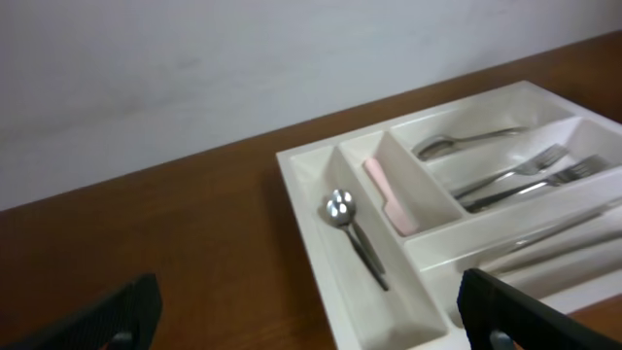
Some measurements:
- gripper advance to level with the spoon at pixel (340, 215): 0.279 meters
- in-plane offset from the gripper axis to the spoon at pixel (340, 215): right by 0.037 meters; down by 0.157 meters
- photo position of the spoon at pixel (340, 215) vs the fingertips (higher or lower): higher
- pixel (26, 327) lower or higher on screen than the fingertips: lower
